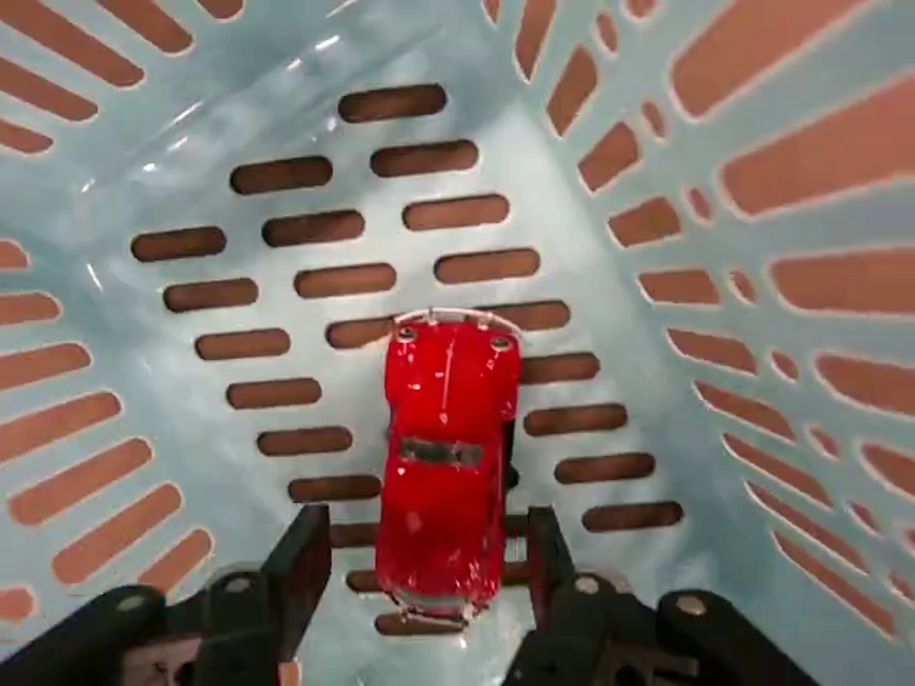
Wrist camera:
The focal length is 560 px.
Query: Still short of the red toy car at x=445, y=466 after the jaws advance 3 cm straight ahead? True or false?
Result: False.
